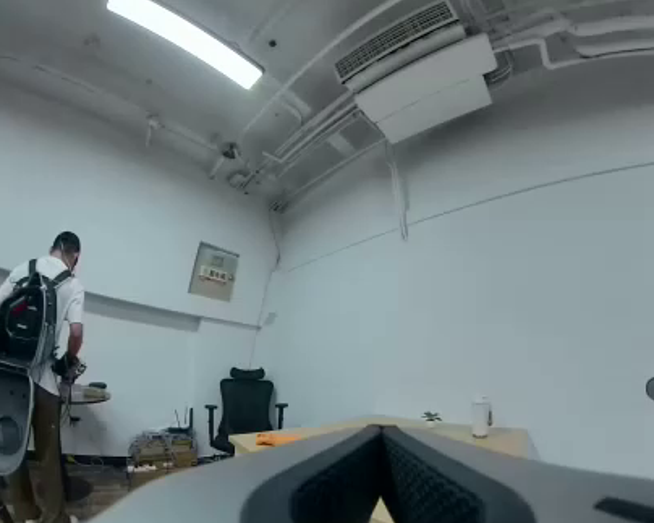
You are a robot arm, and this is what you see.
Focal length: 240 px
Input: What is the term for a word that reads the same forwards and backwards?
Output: A palindrome
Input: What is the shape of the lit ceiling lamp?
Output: The lamp is a long, narrow rectangle.
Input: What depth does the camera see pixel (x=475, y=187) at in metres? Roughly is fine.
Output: 1.5
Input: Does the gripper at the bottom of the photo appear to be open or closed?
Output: It appears closed or nearly closed.
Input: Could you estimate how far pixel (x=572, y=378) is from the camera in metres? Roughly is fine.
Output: 0.7
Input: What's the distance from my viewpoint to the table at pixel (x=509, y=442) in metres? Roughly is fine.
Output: 0.6
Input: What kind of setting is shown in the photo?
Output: It is an indoor room with plain, pale walls and exposed pipes overhead.
